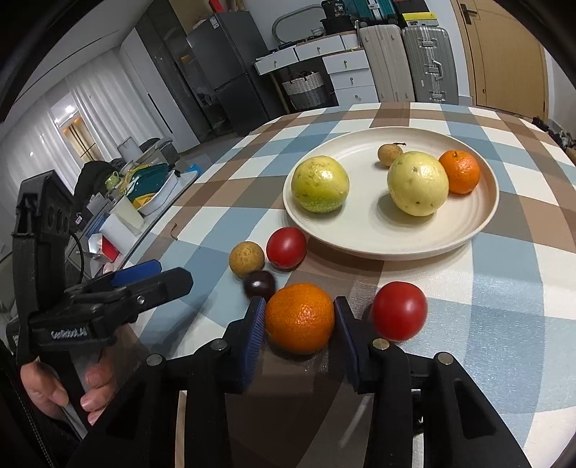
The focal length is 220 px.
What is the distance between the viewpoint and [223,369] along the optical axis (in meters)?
0.07

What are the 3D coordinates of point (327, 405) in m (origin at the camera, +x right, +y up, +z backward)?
(0.018, -0.095, -0.110)

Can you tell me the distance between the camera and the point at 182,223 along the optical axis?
323 millimetres

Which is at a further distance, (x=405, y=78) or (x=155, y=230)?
(x=405, y=78)

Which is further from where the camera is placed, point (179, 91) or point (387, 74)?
point (179, 91)

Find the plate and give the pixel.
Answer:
[478, 223]

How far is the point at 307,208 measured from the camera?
199 millimetres

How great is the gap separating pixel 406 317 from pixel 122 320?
0.16 metres

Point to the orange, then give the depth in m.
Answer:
(299, 317), 0.107 m

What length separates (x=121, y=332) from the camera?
211mm

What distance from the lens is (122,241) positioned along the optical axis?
627 millimetres

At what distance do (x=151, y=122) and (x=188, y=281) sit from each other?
177.76 inches

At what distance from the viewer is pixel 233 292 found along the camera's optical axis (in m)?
0.19

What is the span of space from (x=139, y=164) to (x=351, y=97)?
79.56 inches

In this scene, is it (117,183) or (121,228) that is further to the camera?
(117,183)

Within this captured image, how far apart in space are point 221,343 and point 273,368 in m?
0.08

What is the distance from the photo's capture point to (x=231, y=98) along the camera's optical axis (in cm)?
238.6

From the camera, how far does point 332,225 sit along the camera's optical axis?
20.0 centimetres

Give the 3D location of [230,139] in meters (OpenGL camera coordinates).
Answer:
(-1.051, 1.704, -3.007)
